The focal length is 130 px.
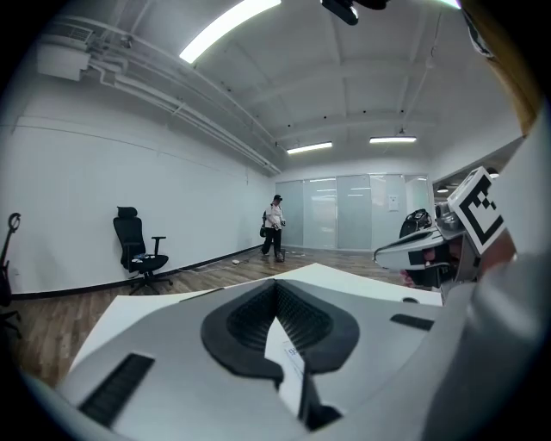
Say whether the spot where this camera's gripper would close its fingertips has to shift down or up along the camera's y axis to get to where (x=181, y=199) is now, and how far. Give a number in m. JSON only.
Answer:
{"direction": "up", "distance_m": 0.404}

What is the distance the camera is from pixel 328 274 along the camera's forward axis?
1.822 feet

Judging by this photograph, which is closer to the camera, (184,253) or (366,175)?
(184,253)

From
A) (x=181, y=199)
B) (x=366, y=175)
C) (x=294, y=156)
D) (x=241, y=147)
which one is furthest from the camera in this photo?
(x=294, y=156)

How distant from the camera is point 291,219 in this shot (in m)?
4.62

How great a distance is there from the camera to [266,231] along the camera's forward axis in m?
3.22

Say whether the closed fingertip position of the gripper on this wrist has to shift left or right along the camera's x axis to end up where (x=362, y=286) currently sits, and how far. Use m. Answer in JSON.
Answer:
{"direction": "right", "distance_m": 0.333}

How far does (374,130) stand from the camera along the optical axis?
9.412 feet

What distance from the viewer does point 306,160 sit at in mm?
4345

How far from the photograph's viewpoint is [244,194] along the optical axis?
3.63 meters

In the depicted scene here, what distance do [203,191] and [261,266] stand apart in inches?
78.29

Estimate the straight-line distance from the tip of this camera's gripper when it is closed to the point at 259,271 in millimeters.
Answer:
2509

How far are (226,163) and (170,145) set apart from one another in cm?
141.2

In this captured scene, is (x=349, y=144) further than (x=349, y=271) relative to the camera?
Yes

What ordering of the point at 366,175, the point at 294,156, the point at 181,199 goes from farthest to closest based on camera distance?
1. the point at 294,156
2. the point at 366,175
3. the point at 181,199

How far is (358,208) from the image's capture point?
3619mm

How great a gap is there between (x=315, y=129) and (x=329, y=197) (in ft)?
6.93

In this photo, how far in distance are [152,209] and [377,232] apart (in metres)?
5.39

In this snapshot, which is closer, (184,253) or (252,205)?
(184,253)

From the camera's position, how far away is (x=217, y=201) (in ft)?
9.20

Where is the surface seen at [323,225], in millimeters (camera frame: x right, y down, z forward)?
(1614, 216, 4119)

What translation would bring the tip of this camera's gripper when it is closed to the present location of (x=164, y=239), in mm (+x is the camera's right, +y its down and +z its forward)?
(-1844, 301, 1663)

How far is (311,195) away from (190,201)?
3557mm

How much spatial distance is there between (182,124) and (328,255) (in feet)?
15.28

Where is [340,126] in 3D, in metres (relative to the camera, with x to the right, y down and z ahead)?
(1.761, -2.465, 2.807)

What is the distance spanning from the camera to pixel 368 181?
3468mm

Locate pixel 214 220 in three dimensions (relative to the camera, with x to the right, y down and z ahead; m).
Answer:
(-1.325, 0.031, 2.750)
